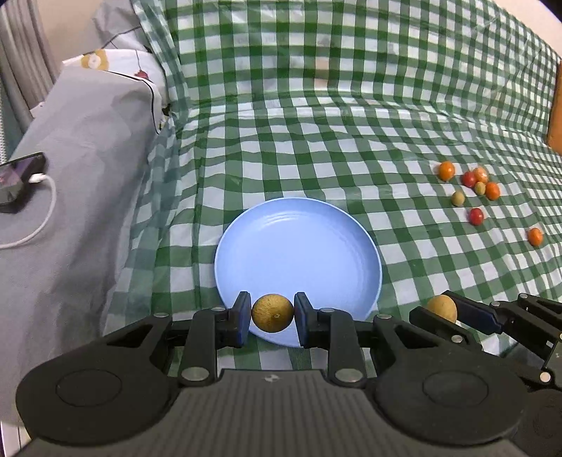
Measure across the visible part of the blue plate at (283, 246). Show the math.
True size ≈ 19.7 cm
Opposite edges: (217, 247), (380, 263)
Apparent size = √((380 - 217)² + (263 - 247)²) = 164 px
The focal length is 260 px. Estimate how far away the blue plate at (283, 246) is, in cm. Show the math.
Distance = focal length · true size / apparent size = 260 · 19.7 / 164 = 31.2 cm
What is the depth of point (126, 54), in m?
0.383
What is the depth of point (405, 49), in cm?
46.4
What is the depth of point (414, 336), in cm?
7.9
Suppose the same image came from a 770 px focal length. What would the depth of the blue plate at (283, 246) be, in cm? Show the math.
Distance = focal length · true size / apparent size = 770 · 19.7 / 164 = 92.5 cm
